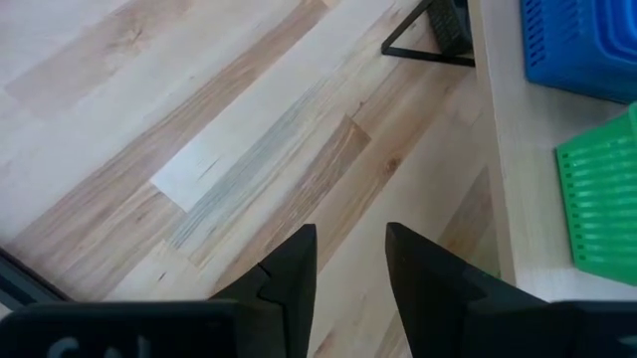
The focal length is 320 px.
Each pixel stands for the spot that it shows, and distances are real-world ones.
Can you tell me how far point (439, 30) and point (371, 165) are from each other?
0.200m

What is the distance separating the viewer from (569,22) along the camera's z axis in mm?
205

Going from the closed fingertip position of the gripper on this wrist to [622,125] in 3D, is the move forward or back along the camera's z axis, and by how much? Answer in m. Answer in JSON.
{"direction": "forward", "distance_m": 0.075}

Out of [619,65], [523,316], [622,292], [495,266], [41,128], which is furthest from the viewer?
[495,266]

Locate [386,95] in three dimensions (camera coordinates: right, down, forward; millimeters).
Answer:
(75, -100, 374)

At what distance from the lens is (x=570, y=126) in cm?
24.9

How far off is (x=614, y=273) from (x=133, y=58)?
0.404m

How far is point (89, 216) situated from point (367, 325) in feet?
0.896

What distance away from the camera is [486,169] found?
0.405 metres

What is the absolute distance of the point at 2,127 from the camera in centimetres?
25.5

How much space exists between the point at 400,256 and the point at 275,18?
12.94 inches

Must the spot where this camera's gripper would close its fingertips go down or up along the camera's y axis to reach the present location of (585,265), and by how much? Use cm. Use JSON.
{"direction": "down", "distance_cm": 3.7}

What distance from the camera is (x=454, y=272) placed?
0.229 ft

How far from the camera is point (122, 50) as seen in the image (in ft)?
0.955

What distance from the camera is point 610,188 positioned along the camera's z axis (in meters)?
0.193

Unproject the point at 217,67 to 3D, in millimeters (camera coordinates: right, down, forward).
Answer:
(-103, -113, 316)

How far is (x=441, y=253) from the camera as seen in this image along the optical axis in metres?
0.081

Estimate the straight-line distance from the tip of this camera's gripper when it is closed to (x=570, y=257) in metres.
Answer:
0.205

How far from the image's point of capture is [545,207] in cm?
22.7

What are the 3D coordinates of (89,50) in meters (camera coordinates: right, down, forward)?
(-0.206, -0.117, 0.282)

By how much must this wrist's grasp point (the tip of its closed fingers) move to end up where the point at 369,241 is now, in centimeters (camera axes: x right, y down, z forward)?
(4.1, 4.3, 23.1)

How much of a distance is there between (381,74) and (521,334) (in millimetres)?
366

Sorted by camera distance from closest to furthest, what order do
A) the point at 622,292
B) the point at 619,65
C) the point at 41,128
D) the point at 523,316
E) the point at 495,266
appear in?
the point at 523,316 → the point at 619,65 → the point at 622,292 → the point at 41,128 → the point at 495,266

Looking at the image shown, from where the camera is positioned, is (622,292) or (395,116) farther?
(395,116)

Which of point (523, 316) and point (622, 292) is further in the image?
point (622, 292)

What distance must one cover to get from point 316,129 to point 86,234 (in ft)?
0.738

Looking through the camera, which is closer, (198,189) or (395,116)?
(198,189)
